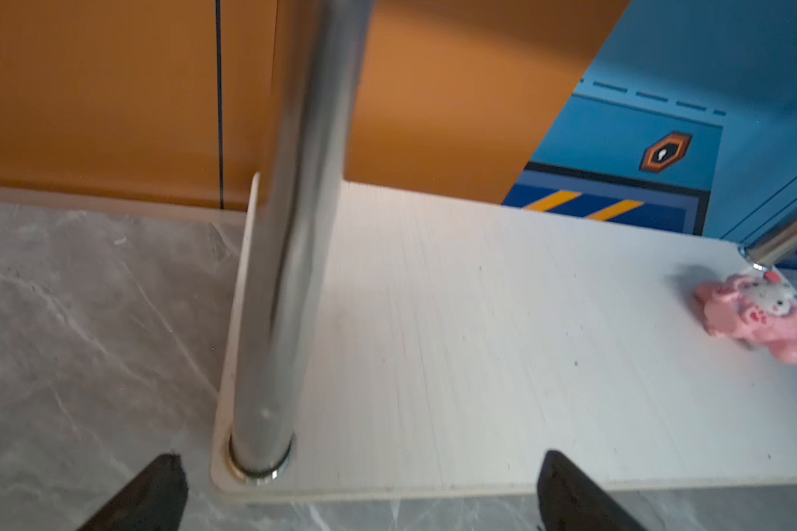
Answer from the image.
I need to move sideways to line up with the pink toy at 754,311, and the move is 0.277 metres right.
Only counting the approach direction, the pink toy at 754,311 is forward of the fingertip plane by 0.160 metres.
